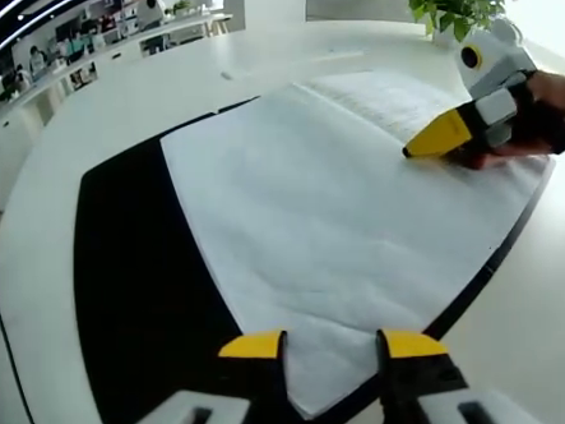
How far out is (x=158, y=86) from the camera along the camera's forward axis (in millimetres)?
440

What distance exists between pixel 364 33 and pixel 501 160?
74.0cm

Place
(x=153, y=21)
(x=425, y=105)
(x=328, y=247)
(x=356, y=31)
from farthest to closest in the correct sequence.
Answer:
(x=153, y=21), (x=356, y=31), (x=425, y=105), (x=328, y=247)

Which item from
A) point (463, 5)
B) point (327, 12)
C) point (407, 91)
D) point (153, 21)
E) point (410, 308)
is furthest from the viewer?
point (153, 21)

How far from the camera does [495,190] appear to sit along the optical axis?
16.6 cm

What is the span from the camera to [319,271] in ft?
0.479

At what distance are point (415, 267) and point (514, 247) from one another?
8.7 centimetres

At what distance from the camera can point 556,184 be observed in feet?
0.568

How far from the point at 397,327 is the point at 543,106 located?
0.228 m

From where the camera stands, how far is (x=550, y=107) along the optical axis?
0.134 meters

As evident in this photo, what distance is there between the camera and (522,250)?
5.24 inches

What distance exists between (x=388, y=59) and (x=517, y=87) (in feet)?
1.255

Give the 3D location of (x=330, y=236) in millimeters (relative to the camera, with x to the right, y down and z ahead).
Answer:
(29, 15, 161)

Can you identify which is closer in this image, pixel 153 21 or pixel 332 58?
pixel 332 58

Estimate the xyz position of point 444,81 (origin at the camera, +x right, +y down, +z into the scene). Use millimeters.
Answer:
(274, -233, 368)

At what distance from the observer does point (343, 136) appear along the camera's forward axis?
0.230 meters

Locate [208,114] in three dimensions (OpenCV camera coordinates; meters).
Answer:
(-0.094, -0.117, 0.308)

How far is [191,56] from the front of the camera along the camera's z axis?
1.936ft

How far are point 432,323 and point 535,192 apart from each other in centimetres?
18.1

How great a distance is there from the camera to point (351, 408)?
3.74 inches

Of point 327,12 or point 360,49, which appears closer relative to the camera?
point 360,49

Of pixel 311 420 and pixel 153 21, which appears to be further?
pixel 153 21

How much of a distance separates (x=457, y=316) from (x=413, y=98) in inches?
10.75
